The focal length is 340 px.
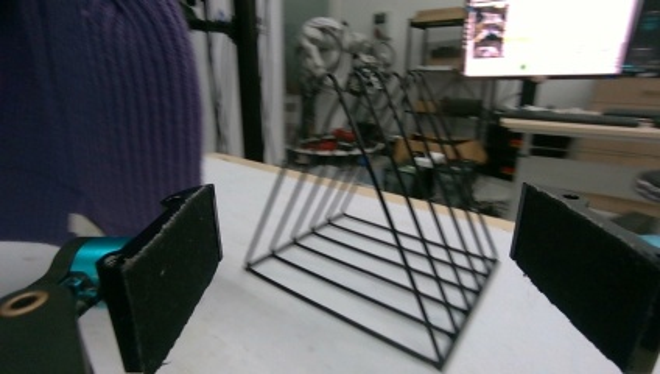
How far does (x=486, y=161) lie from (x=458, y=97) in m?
0.761

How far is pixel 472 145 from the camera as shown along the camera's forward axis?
262.7 centimetres

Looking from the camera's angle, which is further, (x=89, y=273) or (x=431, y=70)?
(x=431, y=70)

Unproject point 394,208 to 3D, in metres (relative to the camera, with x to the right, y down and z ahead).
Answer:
(0.089, 0.030, 0.468)

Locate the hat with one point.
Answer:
(95, 102)

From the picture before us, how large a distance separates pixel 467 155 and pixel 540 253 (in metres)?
2.695

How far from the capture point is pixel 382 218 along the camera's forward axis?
1.418 feet

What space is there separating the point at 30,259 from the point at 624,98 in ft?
8.567

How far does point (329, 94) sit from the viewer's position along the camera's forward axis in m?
3.199

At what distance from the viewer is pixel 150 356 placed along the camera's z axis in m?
0.062

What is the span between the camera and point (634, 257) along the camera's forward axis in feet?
0.208

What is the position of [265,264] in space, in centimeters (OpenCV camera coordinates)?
(-6.3, 7.6, 33.1)

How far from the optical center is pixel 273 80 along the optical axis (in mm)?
2481

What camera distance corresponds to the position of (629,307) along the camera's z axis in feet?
0.212

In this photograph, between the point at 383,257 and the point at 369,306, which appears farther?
the point at 383,257

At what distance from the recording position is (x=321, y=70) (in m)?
2.965

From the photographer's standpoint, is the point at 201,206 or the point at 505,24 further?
the point at 505,24

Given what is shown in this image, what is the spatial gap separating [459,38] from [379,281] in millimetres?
3233
